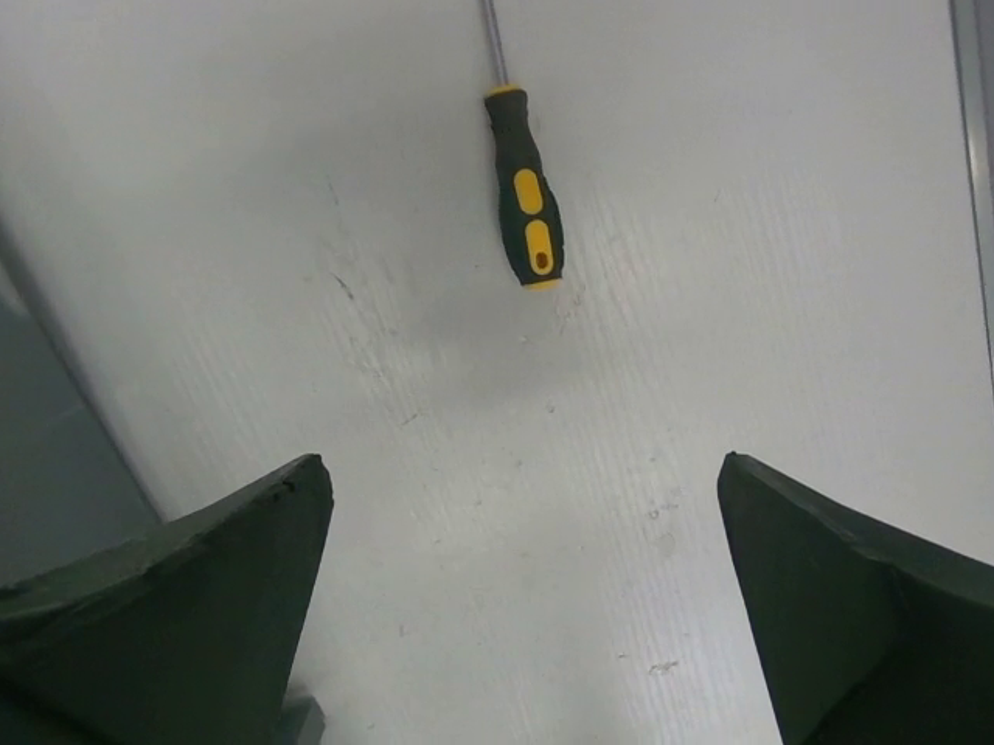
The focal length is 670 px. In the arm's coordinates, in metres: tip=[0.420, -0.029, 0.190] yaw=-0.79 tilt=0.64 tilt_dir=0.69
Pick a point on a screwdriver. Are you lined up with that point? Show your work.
Screwdriver: at (528, 208)
Spot straight below the gripper: (506, 332)
Offset right in the image ≈ 0.010 m
Offset up in the image ≈ 0.055 m
Image right, in the arm's axes = (cos(yaw), sin(yaw)) = (cos(-0.79), sin(-0.79)) = (0.704, -0.710)
Image up, in the arm's axes = (-sin(yaw), cos(yaw)) = (0.710, 0.704)
Move = offset right × image right + offset up × image up = 0.010 × (0.704, -0.710) + 0.055 × (0.710, 0.704) = (0.046, 0.032) m
New position = tip + move = (0.420, -0.029) + (0.046, 0.032) = (0.466, 0.003) m
Distance to move = √(0.046² + 0.032²) = 0.056 m
Lined up (within 0.02 m)? 0.056 ≥ 0.02, so no
